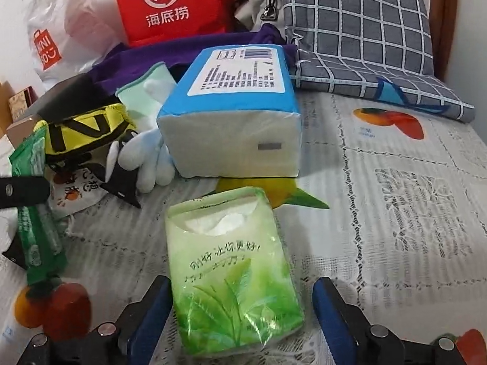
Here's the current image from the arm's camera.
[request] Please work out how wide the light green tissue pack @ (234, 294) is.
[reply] 5.1 centimetres
